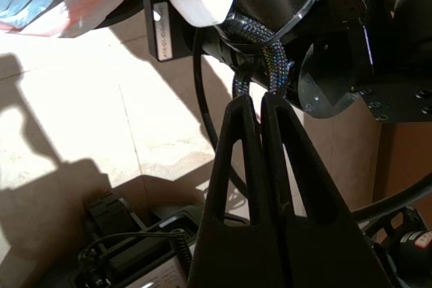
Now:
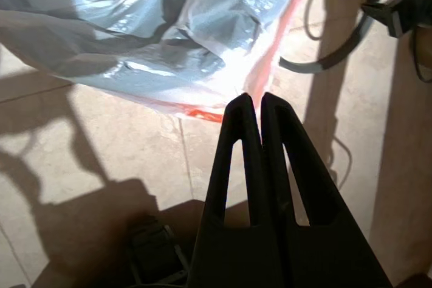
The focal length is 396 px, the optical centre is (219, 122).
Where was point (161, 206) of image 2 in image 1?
[113, 184]
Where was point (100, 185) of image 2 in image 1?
[54, 167]
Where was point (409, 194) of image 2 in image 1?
[332, 157]
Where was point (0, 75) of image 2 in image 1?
out of view
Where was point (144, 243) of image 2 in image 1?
[102, 213]
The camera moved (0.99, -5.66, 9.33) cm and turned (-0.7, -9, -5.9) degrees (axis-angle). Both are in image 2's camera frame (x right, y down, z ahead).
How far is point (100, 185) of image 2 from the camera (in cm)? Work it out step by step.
Same point in image 1: (54, 167)
Lens distortion: small
Corrected for the turn = (54, 167) rotated by (0.7, 9, 5.9) degrees = (120, 147)
Disparity in y = 147 − 185 = -38 px
Pixels from centre = 147 − 122 = 25 px
Depth = (focal length × move down − pixels from centre × move ahead) / disparity = (396 × (-5.66) − 25 × 9.33) / (-38) = (-2241.36 − 233.25) / (-38) = -2474.61 / (-38) = 65.1 cm
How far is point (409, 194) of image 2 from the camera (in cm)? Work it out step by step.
Same point in image 1: (332, 157)
Lens distortion: small
Corrected for the turn = (332, 157) rotated by (0.7, 9, 5.9) degrees = (398, 169)
Disparity in y = 169 − 194 = -25 px
Pixels from centre = 169 − 122 = 47 px
Depth = (focal length × move down − pixels from centre × move ahead) / disparity = (396 × (-5.66) − 47 × 9.33) / (-25) = (-2241.36 − 438.51) / (-25) = -2679.87 / (-25) = 107.2 cm
